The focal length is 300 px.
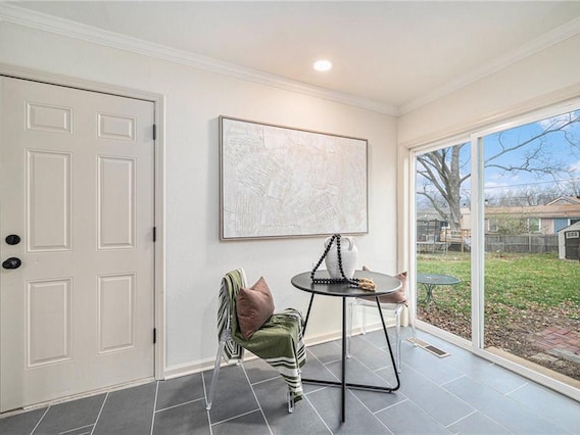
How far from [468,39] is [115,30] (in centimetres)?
241

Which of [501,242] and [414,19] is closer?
[414,19]

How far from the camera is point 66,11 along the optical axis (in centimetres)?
186

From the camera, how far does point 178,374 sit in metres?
2.24

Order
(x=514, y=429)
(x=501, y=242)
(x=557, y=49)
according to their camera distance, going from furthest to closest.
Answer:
1. (x=501, y=242)
2. (x=557, y=49)
3. (x=514, y=429)

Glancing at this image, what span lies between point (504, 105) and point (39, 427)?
12.4ft

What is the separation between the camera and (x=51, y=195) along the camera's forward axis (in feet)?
6.38

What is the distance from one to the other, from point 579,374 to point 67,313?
11.2ft

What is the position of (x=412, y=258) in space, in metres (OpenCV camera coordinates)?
(1.34, 0.45, 3.19)

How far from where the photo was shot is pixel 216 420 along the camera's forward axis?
176 cm

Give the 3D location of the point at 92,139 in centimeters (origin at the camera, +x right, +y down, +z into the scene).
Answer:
(-132, -52, 203)

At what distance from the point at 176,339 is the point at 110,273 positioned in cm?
68

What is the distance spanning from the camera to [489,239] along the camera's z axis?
2469 millimetres

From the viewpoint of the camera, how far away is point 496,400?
73.6 inches

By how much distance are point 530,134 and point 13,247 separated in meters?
3.64

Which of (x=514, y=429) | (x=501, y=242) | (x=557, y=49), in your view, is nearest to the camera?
(x=514, y=429)

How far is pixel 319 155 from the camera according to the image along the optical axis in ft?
9.21

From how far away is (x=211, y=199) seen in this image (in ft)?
7.78

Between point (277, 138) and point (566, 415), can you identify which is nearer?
point (566, 415)

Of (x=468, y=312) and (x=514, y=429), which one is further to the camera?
(x=468, y=312)

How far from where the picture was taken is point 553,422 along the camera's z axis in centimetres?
165

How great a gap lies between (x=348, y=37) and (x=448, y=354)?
266cm

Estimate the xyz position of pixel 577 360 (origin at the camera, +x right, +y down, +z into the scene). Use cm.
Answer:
(195, 97, 193)
